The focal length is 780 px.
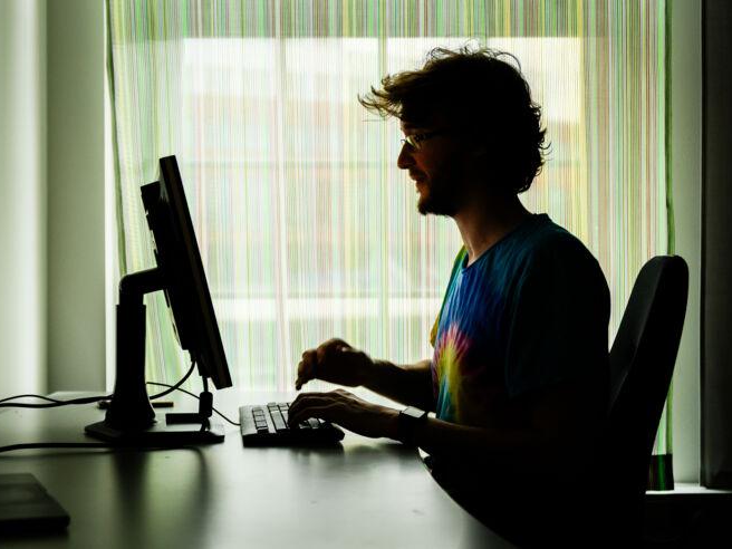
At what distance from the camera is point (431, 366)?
1701mm

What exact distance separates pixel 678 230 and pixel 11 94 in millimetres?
2477

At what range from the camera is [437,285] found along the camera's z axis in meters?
3.05

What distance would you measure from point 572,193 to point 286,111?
1167 millimetres

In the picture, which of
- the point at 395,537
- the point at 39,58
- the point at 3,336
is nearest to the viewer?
the point at 395,537

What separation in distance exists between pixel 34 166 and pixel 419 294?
4.84 ft

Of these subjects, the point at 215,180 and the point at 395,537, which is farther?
the point at 215,180

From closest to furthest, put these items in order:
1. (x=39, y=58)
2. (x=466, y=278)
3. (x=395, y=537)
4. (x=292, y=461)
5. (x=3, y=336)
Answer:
(x=395, y=537) → (x=292, y=461) → (x=466, y=278) → (x=3, y=336) → (x=39, y=58)

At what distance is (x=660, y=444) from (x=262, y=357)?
158 cm

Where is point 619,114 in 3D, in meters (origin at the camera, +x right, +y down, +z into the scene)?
(1.00, -0.63, 3.05)

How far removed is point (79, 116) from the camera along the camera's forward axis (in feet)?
9.69

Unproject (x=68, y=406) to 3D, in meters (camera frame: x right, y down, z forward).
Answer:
(-0.64, 0.29, 1.70)

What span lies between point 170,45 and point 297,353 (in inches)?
50.1

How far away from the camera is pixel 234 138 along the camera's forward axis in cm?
301

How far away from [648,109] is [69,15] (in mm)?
2253

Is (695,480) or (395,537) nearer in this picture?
(395,537)

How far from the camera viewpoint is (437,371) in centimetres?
152

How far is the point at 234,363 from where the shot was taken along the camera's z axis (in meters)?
3.01

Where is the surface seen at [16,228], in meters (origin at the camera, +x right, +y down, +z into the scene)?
(-1.14, -0.15, 2.56)

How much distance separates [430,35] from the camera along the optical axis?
3.03 m

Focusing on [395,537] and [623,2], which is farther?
[623,2]

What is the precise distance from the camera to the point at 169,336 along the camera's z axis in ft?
9.72

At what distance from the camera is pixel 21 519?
0.80 metres
